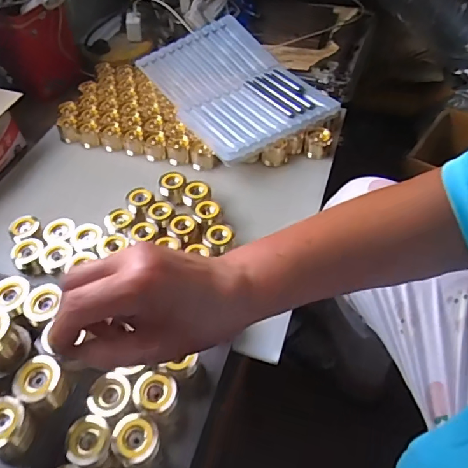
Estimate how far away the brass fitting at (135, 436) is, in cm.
42.3
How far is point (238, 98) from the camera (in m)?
0.794
